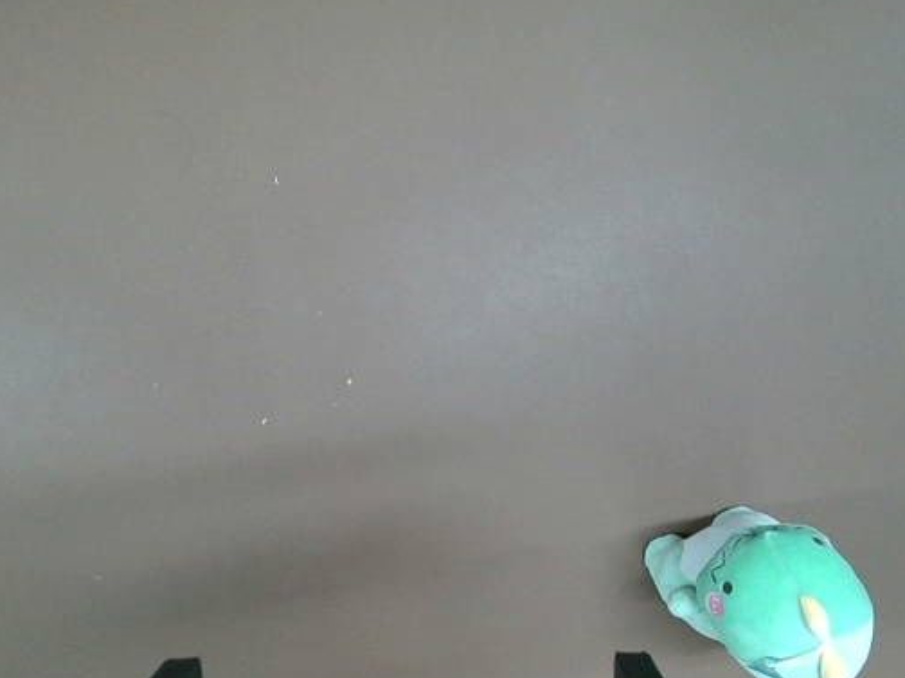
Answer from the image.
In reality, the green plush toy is 0.096 metres wide.
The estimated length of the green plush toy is 0.148 metres.
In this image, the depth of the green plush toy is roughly 0.439 metres.
